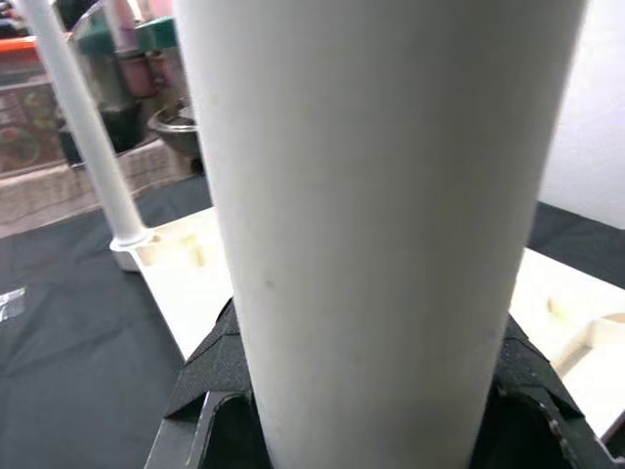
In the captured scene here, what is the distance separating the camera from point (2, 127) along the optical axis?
0.87 metres

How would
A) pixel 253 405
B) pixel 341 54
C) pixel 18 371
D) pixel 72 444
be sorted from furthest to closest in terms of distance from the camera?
pixel 18 371 → pixel 72 444 → pixel 253 405 → pixel 341 54

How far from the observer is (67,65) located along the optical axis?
15.32 inches

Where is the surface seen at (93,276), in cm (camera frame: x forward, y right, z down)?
(51.3, -28.8, 6.0)

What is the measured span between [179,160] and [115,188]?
456mm

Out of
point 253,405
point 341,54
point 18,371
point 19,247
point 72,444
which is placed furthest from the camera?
point 19,247

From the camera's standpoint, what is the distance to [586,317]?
31.7 centimetres

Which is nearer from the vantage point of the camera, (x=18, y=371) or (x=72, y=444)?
(x=72, y=444)

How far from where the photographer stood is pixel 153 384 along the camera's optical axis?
1.178ft

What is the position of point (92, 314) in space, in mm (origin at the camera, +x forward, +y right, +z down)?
(450, -254, 96)

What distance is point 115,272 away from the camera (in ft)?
1.70

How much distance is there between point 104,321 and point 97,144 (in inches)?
7.72

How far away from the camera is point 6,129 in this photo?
870 mm

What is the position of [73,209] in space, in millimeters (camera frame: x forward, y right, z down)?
(962, -588, -50)

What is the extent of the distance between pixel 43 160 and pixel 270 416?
108.3cm

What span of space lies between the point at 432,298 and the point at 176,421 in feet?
0.14

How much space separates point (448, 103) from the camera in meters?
0.04

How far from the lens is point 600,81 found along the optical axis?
0.47m

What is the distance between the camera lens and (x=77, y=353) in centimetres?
40.2

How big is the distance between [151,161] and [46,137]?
23.1 cm

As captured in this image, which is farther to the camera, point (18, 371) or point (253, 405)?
point (18, 371)

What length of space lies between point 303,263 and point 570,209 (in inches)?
22.97

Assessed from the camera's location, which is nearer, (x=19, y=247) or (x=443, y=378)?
(x=443, y=378)
